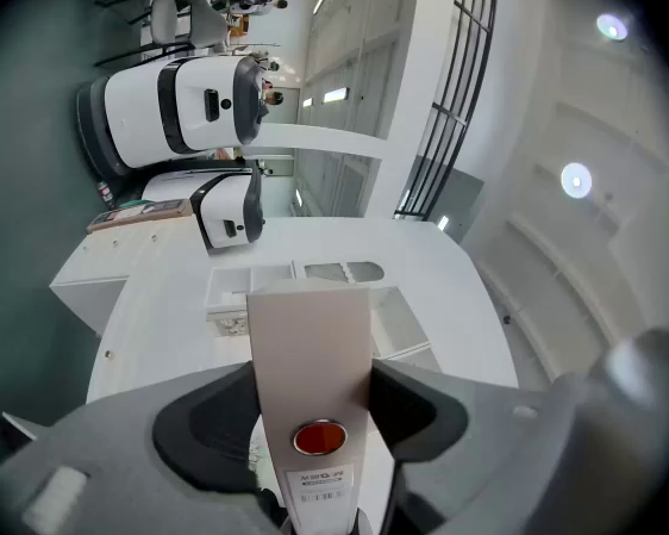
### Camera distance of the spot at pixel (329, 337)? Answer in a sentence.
Relative to the camera, the spot at pixel (329, 337) sits at a depth of 3.0 inches.

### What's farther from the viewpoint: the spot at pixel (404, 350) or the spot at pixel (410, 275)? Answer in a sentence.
Ranking the spot at pixel (404, 350) and the spot at pixel (410, 275) by depth, the farther comes out as the spot at pixel (410, 275).

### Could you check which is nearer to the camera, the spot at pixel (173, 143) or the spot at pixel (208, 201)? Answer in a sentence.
Between the spot at pixel (208, 201) and the spot at pixel (173, 143), the nearer to the camera turns out to be the spot at pixel (173, 143).

